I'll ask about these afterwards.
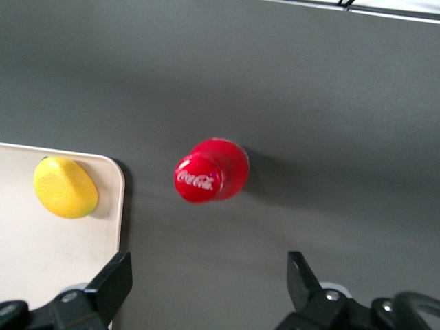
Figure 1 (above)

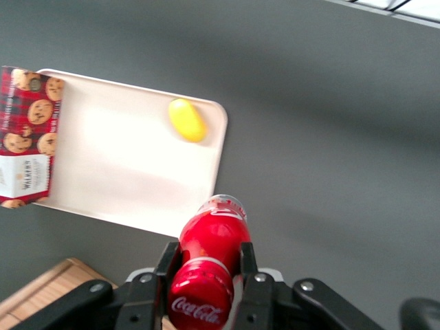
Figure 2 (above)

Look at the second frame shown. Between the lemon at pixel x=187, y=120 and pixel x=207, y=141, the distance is 66 mm.
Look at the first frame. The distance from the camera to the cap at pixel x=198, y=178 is 143 mm.
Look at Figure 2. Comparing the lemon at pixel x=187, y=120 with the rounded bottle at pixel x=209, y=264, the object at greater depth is the lemon.
